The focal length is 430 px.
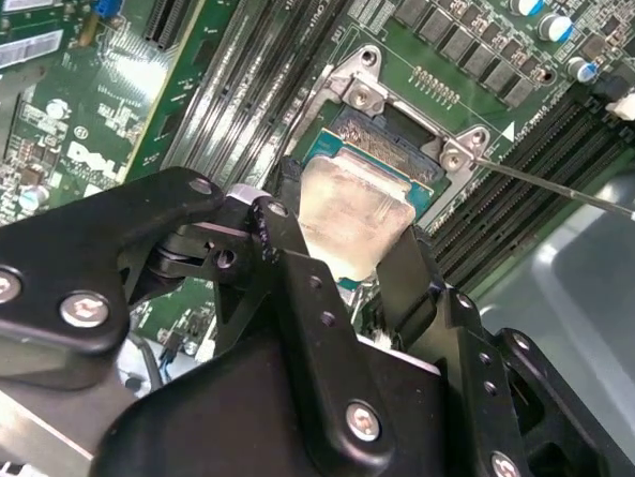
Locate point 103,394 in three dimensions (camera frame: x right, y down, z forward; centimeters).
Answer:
(-3.1, 2.2, 6.0)

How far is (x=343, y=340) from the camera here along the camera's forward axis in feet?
0.248

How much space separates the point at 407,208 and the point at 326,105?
0.176 ft

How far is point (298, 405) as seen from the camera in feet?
0.215

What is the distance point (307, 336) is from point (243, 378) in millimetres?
13

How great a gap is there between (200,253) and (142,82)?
0.096m

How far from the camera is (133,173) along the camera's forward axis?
15.4 centimetres

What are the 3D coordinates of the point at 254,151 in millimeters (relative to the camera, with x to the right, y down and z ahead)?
(-26, -36, 176)

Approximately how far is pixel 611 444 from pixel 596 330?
0.282 ft

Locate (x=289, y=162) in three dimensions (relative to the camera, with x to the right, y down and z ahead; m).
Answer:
(-0.009, -0.025, 0.143)

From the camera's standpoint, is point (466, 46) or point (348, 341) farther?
point (466, 46)

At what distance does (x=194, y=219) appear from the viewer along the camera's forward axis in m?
0.098

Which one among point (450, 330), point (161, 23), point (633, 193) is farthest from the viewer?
point (633, 193)

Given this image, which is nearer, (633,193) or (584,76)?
(584,76)

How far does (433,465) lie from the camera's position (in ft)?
0.226

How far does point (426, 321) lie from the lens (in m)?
0.120

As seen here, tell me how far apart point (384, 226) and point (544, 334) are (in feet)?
0.299

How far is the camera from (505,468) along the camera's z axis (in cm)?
6.6

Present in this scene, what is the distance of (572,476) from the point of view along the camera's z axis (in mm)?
85

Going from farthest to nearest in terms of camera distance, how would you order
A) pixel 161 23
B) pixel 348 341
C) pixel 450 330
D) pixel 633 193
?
pixel 633 193
pixel 161 23
pixel 450 330
pixel 348 341

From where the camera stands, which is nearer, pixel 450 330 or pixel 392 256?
pixel 450 330

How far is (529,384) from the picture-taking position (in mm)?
100
